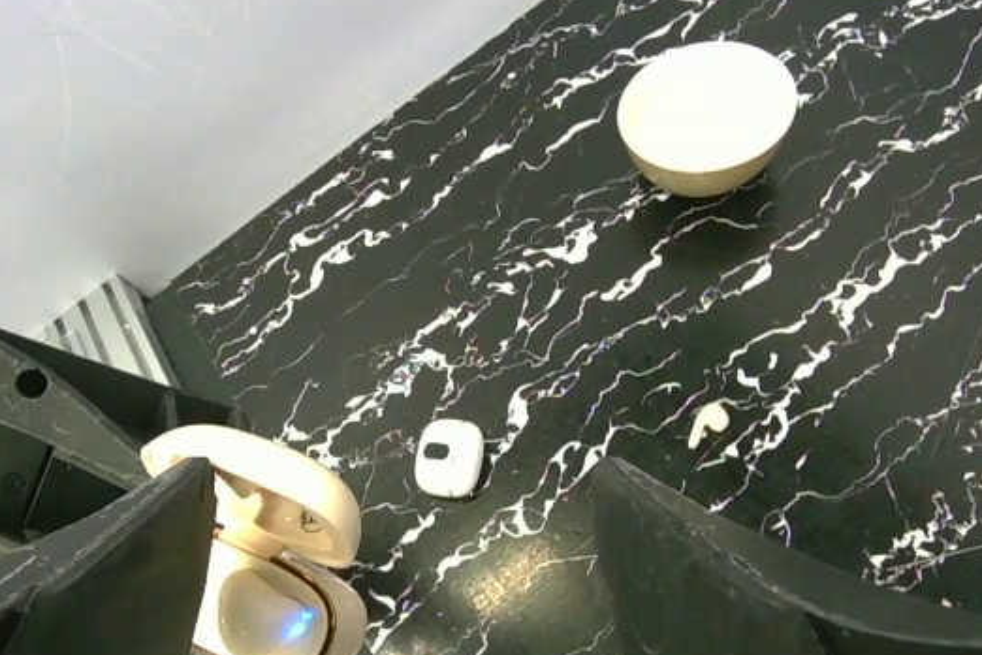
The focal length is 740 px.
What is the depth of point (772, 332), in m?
0.49
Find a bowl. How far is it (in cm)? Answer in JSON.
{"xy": [706, 113], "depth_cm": 53.4}
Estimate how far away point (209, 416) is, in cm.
23.4
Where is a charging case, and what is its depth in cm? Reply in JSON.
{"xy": [279, 620], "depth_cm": 14.2}
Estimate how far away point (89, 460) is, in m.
0.18
